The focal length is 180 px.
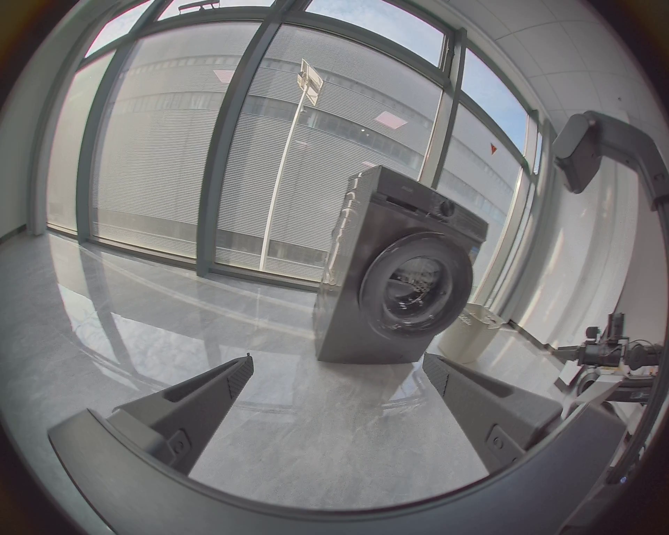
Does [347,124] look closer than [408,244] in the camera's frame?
No

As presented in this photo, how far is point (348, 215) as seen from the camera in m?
0.723

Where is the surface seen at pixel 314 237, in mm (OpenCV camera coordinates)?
(-144, -218, 1314)

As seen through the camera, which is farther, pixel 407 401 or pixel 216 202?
pixel 216 202

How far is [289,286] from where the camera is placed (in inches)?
52.77

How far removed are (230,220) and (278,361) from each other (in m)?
0.993

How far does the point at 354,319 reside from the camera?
694 millimetres

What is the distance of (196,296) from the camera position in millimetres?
901

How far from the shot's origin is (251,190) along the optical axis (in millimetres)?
1103

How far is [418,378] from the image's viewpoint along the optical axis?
0.816 metres

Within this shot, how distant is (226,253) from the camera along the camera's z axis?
123.3 centimetres

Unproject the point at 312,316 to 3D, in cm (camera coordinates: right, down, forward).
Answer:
(-13.9, 30.4, 109.7)

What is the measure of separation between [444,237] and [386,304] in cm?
34.7

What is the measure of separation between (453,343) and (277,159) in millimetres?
1665

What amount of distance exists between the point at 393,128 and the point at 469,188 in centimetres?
89.8

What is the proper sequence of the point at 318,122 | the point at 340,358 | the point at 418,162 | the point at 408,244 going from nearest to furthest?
the point at 408,244 < the point at 340,358 < the point at 318,122 < the point at 418,162

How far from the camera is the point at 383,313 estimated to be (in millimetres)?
700

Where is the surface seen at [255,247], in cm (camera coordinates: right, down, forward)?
(-57.9, -14.9, 126.0)

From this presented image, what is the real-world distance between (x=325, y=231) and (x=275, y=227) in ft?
1.174

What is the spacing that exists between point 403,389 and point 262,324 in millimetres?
783

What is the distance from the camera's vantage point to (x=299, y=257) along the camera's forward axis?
135.2cm

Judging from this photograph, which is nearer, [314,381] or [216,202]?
[314,381]

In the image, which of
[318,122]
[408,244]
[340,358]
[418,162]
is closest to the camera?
[408,244]
